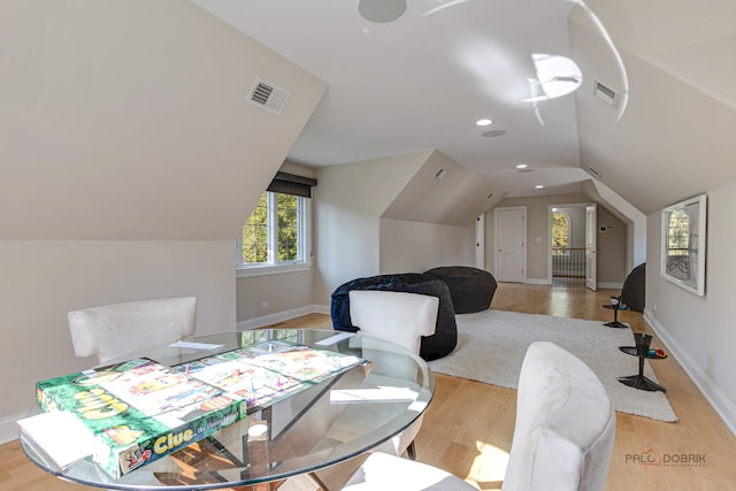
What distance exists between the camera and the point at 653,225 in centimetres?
460

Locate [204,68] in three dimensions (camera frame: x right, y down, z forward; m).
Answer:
(-0.96, -1.04, 2.08)

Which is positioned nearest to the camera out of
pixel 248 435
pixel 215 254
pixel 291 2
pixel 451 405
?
pixel 248 435

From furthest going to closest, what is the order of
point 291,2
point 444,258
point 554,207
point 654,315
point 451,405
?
1. point 554,207
2. point 444,258
3. point 654,315
4. point 451,405
5. point 291,2

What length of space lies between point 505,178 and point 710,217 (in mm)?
4331

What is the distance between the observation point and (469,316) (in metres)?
5.28

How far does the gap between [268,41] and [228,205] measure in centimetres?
144

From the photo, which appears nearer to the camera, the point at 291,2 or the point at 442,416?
the point at 291,2

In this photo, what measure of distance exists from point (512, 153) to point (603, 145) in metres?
1.50

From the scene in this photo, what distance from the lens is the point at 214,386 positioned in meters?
1.13

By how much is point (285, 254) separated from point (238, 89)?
128 inches

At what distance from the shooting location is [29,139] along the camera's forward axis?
185 cm

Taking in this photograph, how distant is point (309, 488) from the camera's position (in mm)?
1588

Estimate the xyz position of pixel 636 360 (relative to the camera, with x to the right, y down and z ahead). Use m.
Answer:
(2.58, 1.10, 3.40)

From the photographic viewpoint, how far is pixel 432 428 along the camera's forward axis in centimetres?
222

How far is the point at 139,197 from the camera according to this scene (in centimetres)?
254

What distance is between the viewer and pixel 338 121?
11.6 ft

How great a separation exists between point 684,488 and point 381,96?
9.94 feet

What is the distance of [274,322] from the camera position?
496 cm

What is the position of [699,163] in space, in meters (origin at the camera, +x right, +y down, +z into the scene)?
(2.16, -0.53, 2.31)

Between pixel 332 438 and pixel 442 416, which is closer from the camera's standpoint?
pixel 332 438

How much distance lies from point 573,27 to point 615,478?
231 centimetres

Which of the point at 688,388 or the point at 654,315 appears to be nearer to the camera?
the point at 688,388
